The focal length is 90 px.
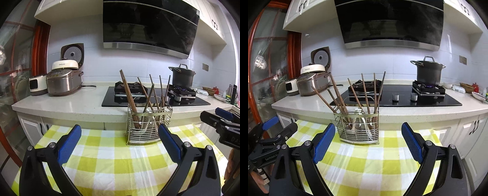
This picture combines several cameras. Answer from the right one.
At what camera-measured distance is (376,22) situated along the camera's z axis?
0.542 meters

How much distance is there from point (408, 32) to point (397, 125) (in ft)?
2.361

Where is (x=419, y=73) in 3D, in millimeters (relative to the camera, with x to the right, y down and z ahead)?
(350, -180, 556)

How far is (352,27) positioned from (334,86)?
23.56 inches

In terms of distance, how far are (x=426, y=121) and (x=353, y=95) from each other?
0.444 meters

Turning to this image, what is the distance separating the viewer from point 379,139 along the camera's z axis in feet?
1.164

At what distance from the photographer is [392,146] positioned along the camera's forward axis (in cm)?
31.6

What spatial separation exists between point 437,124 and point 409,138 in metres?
0.400

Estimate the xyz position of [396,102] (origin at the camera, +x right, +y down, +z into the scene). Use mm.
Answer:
(139, 15, 440)

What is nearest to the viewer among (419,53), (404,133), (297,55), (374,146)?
(404,133)

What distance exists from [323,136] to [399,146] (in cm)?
31.1

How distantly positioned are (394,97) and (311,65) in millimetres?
678

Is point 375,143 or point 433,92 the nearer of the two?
point 375,143

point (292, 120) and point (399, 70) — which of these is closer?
point (292, 120)

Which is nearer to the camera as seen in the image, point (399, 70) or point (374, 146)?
point (374, 146)

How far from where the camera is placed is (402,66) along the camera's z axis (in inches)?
32.35

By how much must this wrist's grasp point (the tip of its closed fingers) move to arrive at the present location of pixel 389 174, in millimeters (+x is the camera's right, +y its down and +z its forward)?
(62, 186, 74)

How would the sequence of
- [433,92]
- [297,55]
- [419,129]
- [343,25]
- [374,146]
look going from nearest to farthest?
[374,146], [419,129], [433,92], [343,25], [297,55]

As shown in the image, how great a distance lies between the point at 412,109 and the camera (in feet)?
1.250

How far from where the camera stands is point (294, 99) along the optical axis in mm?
635

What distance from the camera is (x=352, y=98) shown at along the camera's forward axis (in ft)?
1.788

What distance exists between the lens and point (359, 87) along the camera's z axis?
573 mm

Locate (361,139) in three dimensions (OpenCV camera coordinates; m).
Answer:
(-0.026, 0.145, 0.316)

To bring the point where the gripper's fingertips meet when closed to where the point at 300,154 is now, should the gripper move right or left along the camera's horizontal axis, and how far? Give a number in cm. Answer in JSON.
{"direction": "left", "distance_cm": 6.2}

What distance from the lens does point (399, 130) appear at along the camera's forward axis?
1.294 ft

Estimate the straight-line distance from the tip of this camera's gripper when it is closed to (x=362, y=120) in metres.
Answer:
0.160

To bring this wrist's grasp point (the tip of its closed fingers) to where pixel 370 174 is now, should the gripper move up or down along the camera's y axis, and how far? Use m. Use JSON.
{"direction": "down", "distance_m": 0.186}
